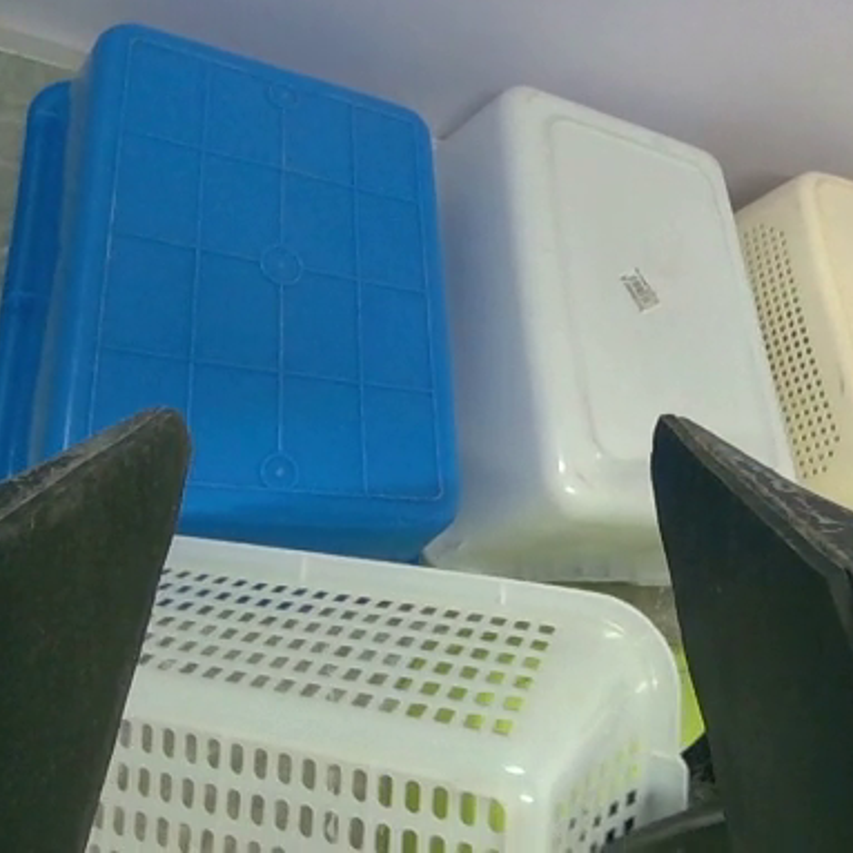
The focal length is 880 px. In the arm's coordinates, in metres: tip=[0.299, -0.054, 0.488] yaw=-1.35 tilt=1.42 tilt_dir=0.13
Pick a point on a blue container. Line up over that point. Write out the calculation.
Blue container: pixel (223, 250)
Spot straight below the gripper: (79, 677)
Gap right in the picture ≈ 0.031 m
Gap up in the picture ≈ 0.254 m
Picture right, in the arm's axes = (cos(yaw), sin(yaw)) = (cos(-1.35), sin(-1.35)) = (0.219, -0.976)
Picture up, in the arm's axes = (-sin(yaw), cos(yaw)) = (0.976, 0.219)
Move = gap right × picture right + gap up × picture up = 0.031 × (0.219, -0.976) + 0.254 × (0.976, 0.219) = (0.255, 0.025) m
Target = tip + move = (0.299, -0.054) + (0.255, 0.025) = (0.554, -0.029) m
Distance to move = √(0.255² + 0.025²) = 0.256 m
Lined up before moving (within 0.02 m)? 0.256 ≥ 0.02, so no
